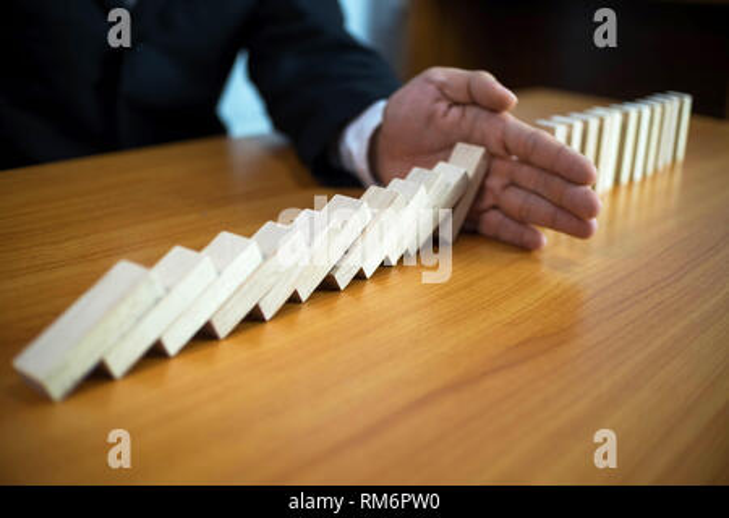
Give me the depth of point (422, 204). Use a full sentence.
The range from the camera to point (422, 204) is 542 millimetres.

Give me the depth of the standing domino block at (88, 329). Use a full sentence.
The range from the camera to the standing domino block at (88, 329) is 431 millimetres.

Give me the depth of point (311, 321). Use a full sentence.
The range from the camera to point (311, 321) is 489 millimetres.

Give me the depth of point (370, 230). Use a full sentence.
The range from the camera to point (370, 230) is 518 millimetres.

